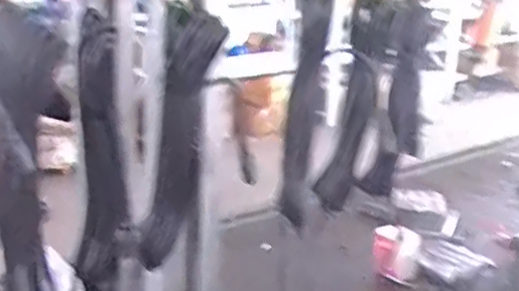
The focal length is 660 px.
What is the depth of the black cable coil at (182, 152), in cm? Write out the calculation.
Opposite edges: (184, 4), (151, 271)
Actual span ≈ 35.0 cm
Apparent span = √((184 - 151)² + (271 - 4)²) = 269 px
Distance from the camera = focal length · actual span / apparent span = 660 · 35.0 / 269 = 85.9 cm
